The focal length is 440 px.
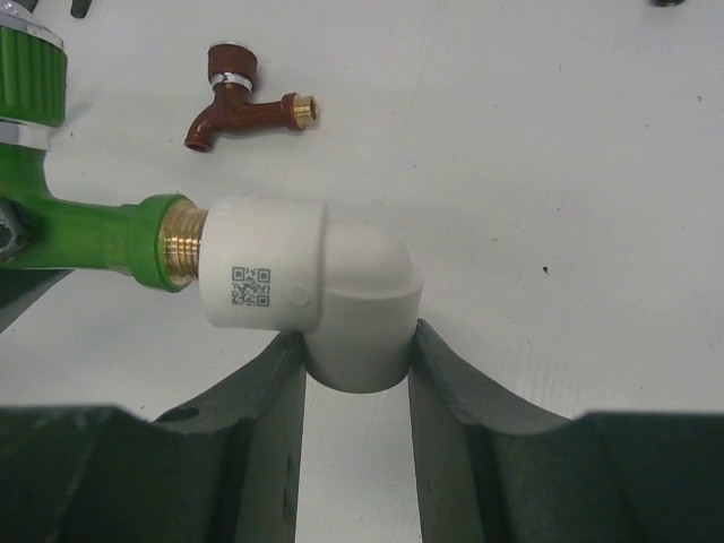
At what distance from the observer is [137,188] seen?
363mm

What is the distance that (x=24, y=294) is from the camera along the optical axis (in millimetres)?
142

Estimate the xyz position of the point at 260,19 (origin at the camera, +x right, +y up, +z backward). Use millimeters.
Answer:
(-90, 226, -384)

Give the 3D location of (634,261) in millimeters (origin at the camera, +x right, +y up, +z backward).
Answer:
(164, 9, -265)

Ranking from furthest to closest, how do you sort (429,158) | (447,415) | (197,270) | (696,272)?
(429,158), (696,272), (197,270), (447,415)

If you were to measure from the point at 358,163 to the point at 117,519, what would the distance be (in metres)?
0.306

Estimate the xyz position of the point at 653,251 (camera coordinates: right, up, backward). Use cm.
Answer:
(17.5, 1.5, -26.4)

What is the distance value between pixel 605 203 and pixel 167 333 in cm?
31.2

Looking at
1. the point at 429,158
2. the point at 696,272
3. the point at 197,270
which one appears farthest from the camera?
the point at 429,158

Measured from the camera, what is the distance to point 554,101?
0.304 m

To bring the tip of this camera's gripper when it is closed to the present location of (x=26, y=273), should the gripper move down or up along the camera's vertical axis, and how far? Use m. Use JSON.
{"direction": "up", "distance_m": 0.019}

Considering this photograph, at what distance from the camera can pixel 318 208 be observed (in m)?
0.119

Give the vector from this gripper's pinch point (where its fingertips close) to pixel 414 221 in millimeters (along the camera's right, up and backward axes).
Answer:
(36, 56, -153)

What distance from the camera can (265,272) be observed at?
0.350ft

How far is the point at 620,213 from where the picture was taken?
0.900 ft

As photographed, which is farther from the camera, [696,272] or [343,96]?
[343,96]

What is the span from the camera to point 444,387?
0.089 meters

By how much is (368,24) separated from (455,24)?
0.231 feet

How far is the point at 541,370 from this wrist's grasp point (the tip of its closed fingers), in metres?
0.158

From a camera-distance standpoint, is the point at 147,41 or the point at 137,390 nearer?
the point at 137,390

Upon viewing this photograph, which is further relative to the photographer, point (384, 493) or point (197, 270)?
point (384, 493)

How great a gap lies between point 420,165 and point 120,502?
299mm

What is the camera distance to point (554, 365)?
0.259 metres

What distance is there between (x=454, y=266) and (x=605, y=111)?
14.7cm

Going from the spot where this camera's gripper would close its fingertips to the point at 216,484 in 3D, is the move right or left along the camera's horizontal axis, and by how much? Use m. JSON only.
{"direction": "left", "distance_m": 0.017}

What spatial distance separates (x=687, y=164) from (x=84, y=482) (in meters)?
0.340

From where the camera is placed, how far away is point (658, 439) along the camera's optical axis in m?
0.034
